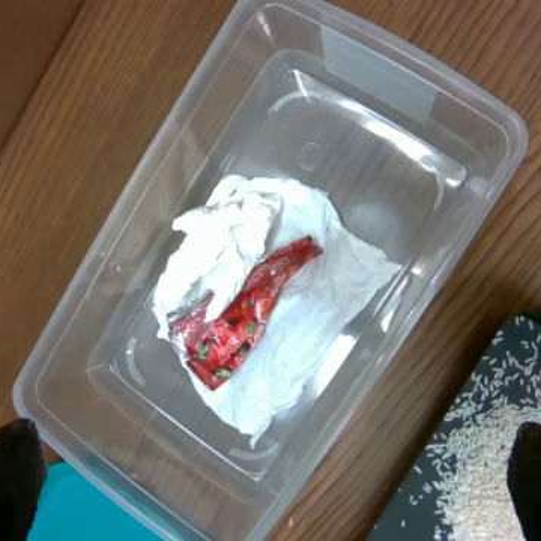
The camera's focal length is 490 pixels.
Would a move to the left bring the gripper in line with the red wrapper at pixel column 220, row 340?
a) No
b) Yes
b) Yes
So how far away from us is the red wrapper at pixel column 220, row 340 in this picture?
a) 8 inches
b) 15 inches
b) 15 inches
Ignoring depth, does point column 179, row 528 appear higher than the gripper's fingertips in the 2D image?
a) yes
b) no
b) no
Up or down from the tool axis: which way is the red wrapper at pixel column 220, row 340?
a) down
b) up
a) down
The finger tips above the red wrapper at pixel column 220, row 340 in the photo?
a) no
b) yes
a) no
